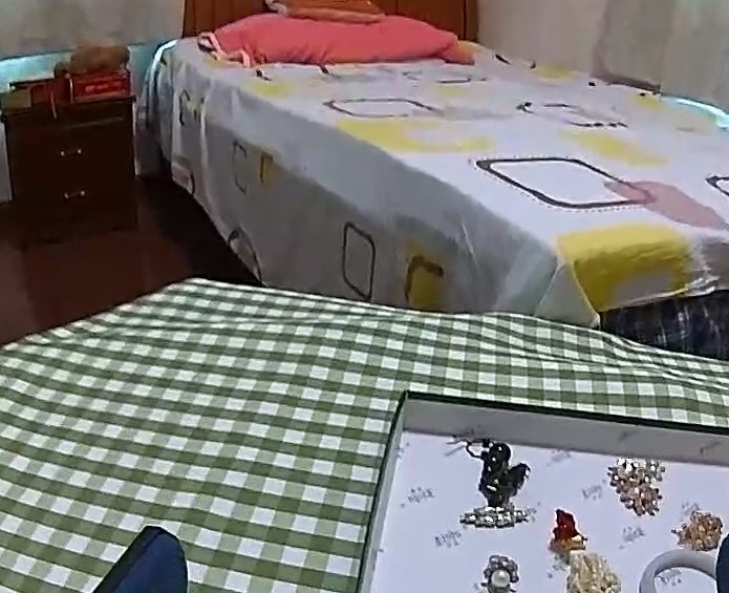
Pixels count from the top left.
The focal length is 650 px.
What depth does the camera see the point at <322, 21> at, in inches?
It's 85.2 in away.
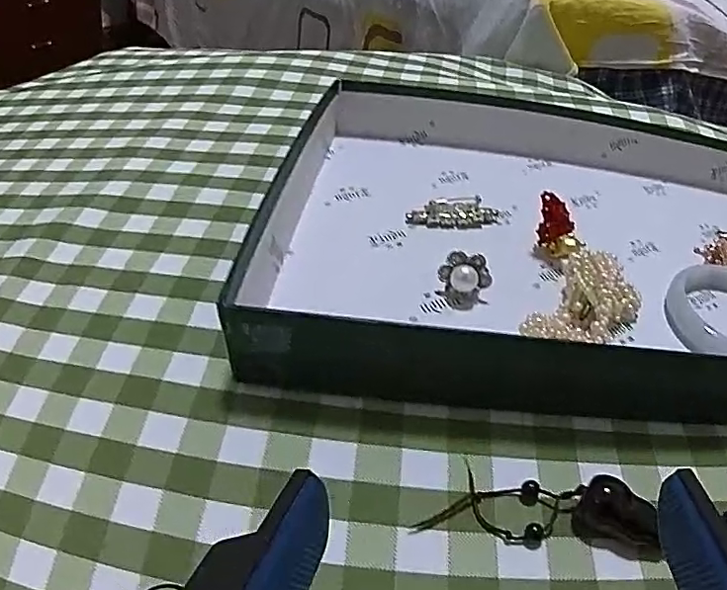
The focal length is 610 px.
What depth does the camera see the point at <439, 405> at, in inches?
It's 8.0 in away.
